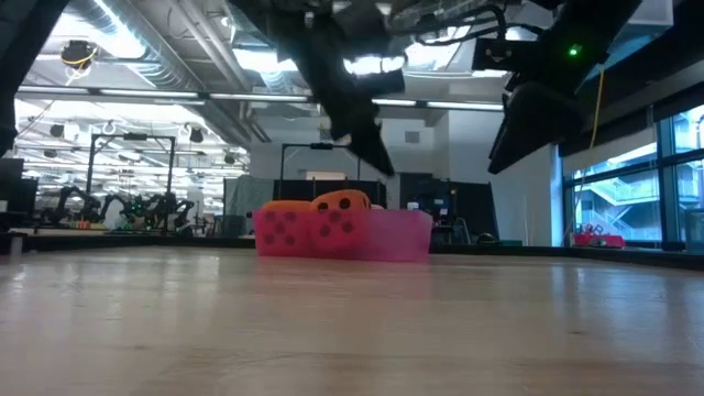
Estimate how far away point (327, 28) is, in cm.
46.4
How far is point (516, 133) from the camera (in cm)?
36.1
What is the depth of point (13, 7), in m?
0.388
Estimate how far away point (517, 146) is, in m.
0.365
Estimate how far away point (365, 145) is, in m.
0.481
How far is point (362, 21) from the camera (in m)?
0.465
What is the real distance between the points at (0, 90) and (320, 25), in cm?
37.0
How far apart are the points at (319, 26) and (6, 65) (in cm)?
35.2
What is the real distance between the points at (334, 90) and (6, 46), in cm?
35.6
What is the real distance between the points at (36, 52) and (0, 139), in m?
0.109
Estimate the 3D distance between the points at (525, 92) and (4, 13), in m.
0.535
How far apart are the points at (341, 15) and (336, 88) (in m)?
0.100
